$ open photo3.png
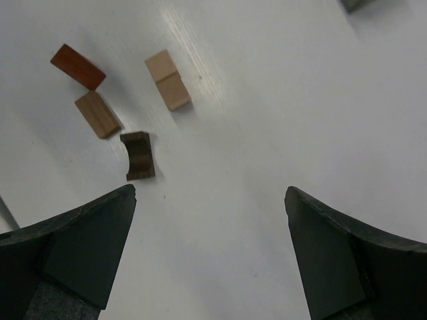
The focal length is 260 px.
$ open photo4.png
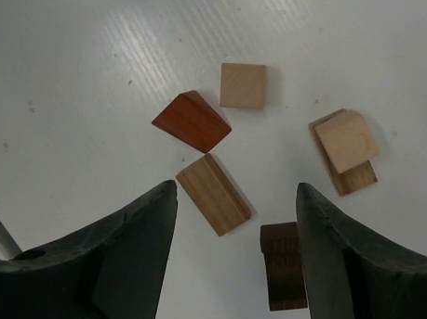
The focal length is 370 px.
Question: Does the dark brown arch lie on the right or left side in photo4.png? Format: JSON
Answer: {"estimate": "right"}

